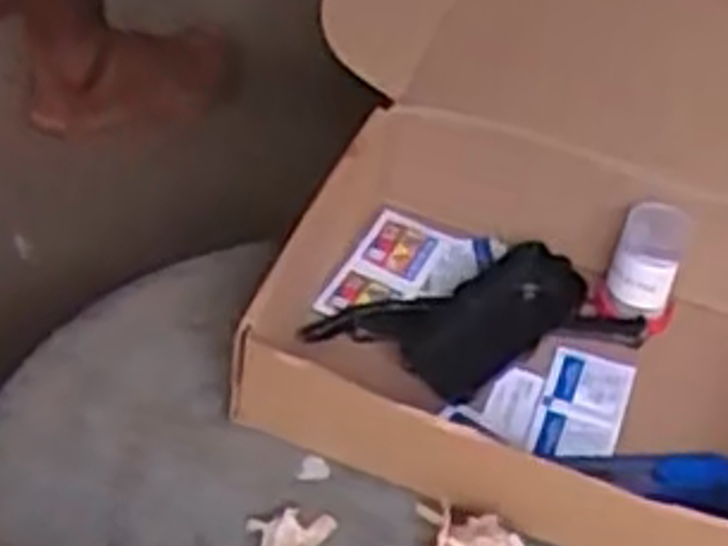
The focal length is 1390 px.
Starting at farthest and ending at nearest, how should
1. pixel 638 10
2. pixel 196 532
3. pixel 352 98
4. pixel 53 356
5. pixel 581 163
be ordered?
pixel 352 98 > pixel 638 10 > pixel 581 163 > pixel 53 356 > pixel 196 532

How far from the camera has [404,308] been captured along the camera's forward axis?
0.807 metres

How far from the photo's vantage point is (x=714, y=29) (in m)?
0.964

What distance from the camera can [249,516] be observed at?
68.0 centimetres

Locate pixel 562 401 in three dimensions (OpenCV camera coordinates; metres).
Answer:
(0.108, 0.070, 0.761)

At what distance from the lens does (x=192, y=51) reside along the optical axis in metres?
1.569

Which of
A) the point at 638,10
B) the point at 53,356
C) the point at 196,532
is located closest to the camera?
the point at 196,532

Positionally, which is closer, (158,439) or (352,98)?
(158,439)

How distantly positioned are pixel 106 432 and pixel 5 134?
39.60 inches

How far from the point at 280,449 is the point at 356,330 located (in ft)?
0.309

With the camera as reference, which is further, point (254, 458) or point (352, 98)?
point (352, 98)

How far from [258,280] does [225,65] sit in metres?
0.812

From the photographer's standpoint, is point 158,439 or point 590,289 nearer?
point 158,439

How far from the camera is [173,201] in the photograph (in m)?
1.591

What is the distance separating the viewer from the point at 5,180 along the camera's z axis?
165.0 centimetres

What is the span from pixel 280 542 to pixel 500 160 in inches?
11.46

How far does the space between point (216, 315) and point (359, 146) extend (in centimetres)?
12.6

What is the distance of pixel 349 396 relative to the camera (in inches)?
26.54

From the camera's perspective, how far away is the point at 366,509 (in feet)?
2.299

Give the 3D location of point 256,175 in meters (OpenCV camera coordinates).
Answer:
(-0.119, -0.108, 1.544)

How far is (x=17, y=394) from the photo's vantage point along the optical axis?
74.1 centimetres

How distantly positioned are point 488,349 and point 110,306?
0.705ft

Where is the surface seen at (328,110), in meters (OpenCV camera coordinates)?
(-0.039, -0.176, 1.511)
